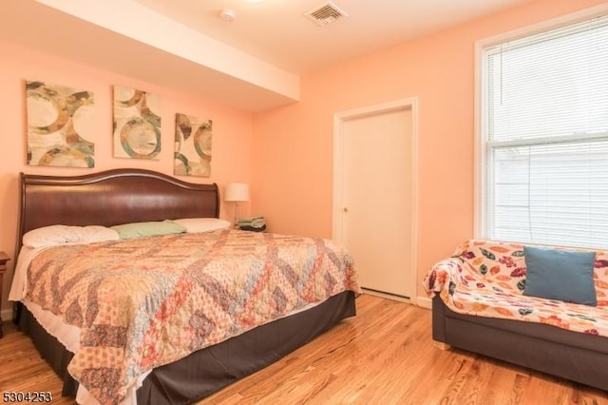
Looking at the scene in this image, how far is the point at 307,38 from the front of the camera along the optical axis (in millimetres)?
3273

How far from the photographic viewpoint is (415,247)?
331 cm

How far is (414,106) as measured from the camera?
3.30 meters

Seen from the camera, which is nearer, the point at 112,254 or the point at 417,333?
the point at 112,254

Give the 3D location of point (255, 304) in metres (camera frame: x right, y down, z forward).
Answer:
(-0.30, 0.63, 2.03)

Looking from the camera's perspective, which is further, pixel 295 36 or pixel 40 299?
pixel 295 36

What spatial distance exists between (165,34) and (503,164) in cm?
315

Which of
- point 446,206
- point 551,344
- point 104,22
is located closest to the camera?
point 551,344

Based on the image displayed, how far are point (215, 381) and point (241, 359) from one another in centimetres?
19

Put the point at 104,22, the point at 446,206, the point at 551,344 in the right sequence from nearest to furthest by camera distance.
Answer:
the point at 551,344 < the point at 104,22 < the point at 446,206

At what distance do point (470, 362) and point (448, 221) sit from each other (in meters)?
1.29

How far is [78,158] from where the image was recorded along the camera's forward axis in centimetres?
313

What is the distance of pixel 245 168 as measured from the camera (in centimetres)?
482

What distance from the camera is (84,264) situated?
1865mm

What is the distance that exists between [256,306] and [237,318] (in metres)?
0.15

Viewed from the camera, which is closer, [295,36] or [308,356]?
[308,356]

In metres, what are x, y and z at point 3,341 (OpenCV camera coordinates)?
(-2.22, 1.03, 2.42)

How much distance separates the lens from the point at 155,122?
12.1 ft

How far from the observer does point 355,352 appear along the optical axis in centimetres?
232

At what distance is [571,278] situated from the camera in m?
2.24

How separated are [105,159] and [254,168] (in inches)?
78.8

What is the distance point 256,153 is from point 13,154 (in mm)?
2730

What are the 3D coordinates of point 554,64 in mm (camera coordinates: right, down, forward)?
(2001, -1105, 2625)
